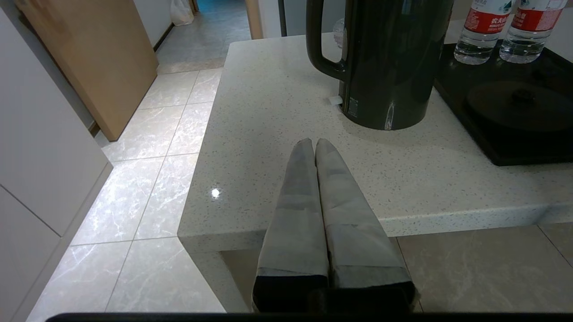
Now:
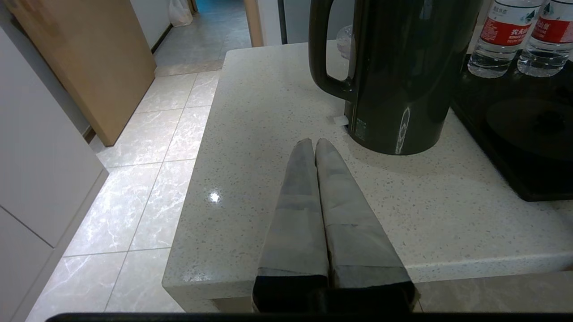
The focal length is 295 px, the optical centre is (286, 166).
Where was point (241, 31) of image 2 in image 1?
[242, 30]
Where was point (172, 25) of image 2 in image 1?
[173, 24]
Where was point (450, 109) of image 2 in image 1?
[435, 90]
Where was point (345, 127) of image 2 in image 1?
[340, 106]
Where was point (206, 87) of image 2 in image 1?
[207, 84]
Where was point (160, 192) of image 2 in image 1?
[164, 185]
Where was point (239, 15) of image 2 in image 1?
[240, 15]
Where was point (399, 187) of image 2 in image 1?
[387, 156]
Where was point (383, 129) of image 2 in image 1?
[373, 105]
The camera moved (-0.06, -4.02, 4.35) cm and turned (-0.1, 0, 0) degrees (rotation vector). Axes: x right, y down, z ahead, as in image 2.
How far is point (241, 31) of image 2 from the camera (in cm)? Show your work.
Match in image 1: (242, 30)
Lens distortion: small
Corrected for the turn = (242, 30) rotated by (0.1, 0, 0) degrees = (242, 29)
Parallax in y = 29 − 31 = -2 px, too small to triangulate
Depth by eye ≈ 348.3 cm
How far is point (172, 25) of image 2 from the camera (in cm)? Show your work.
Match in image 1: (173, 24)
Lens distortion: small
Corrected for the turn = (173, 24) rotated by (0.1, 0, 0) degrees = (173, 23)
Parallax in y = 23 − 25 = -2 px, too small to triangulate
Depth by eye ≈ 388.6 cm
